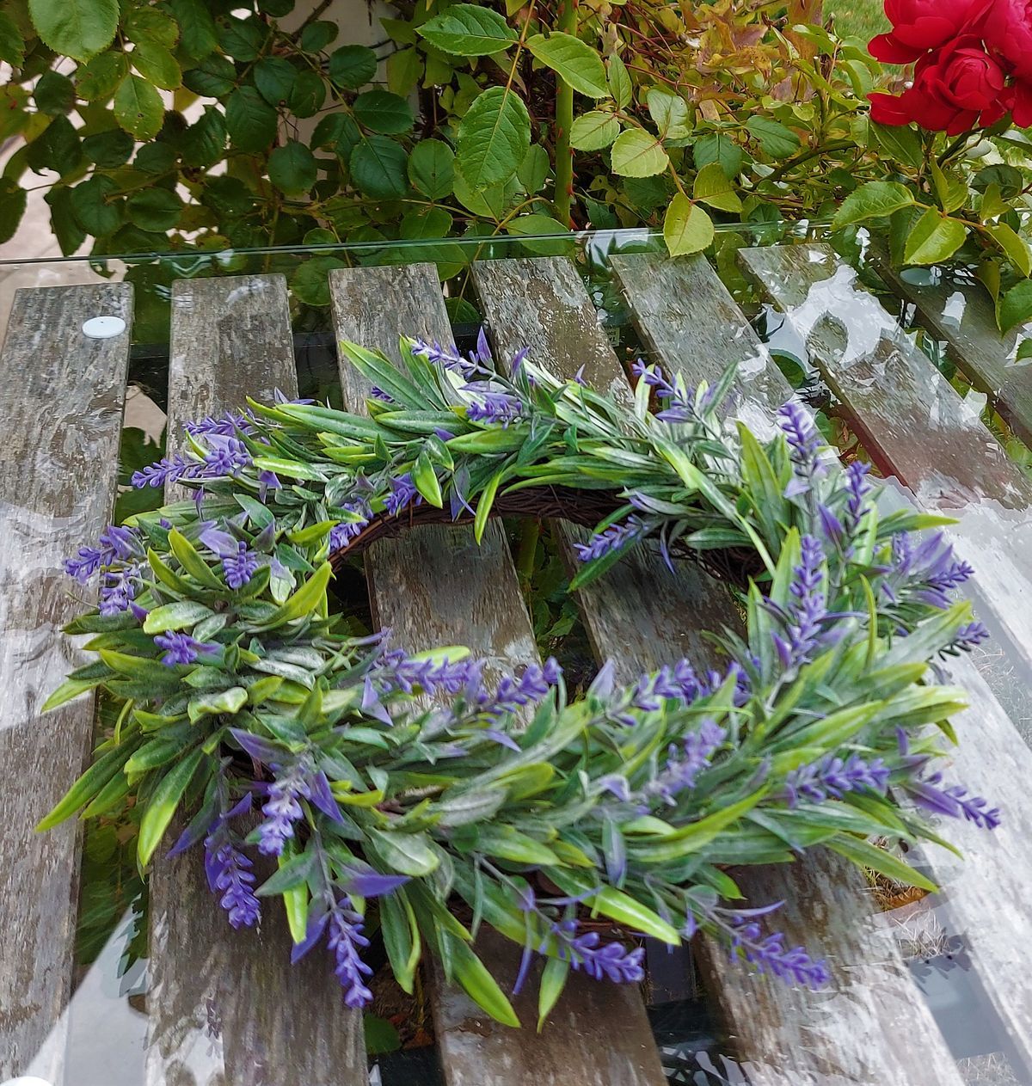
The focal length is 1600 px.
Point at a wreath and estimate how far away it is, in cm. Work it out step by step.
Pixel: (516, 755)
Opposite edges: (79, 670), (960, 696)
Span in the image = √((960 − 79)² + (696 − 670)²) = 881 px
Actual span ≈ 37.1 cm
Depth = focal length × actual span ÷ span in the image = 1600 × 37.1 ÷ 881 = 67.4 cm
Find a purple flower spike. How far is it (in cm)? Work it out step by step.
Pixel: (776, 954)
Opposite edges: (730, 929), (826, 983)
Span in the image = √((826 − 730)² + (983 − 929)²) = 110 px
Actual span ≈ 4.3 cm
Depth = focal length × actual span ÷ span in the image = 1600 × 4.3 ÷ 110 = 62.5 cm
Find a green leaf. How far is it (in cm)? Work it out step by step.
Pixel: (164, 805)
Opposite edges: (137, 858), (193, 751)
Span in the image = √((193 − 137)² + (858 − 751)²) = 121 px
Actual span ≈ 5.0 cm
Depth = focal length × actual span ÷ span in the image = 1600 × 5.0 ÷ 121 = 66.1 cm
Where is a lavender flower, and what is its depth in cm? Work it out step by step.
Pixel: (801, 608)
Opposite edges: (791, 668), (815, 539)
Span in the image = √((815 − 791)² + (668 − 539)²) = 131 px
Actual span ≈ 5.5 cm
Depth = focal length × actual span ÷ span in the image = 1600 × 5.5 ÷ 131 = 67.2 cm
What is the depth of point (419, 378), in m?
0.828
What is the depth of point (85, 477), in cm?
90.0
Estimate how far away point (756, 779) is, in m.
0.623
